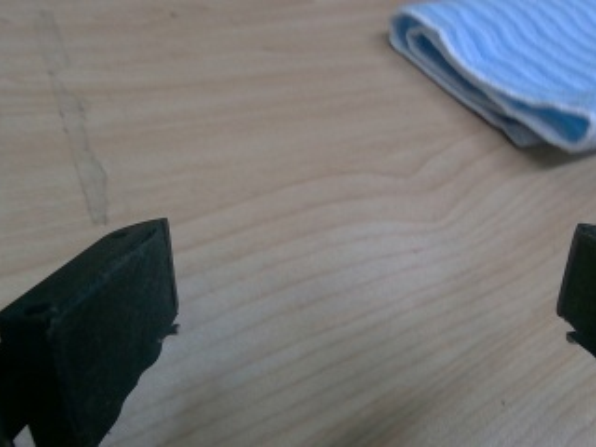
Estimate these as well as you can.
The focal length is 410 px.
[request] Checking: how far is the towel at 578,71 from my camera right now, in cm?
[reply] 24.0 centimetres.
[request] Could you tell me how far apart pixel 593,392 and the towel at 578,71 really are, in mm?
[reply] 206 millimetres.
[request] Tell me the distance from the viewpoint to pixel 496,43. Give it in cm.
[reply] 24.1 centimetres.
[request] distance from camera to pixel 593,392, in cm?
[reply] 12.4 centimetres.
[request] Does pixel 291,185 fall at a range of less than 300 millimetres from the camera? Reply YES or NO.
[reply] YES.
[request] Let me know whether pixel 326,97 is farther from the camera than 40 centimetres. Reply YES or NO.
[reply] NO.
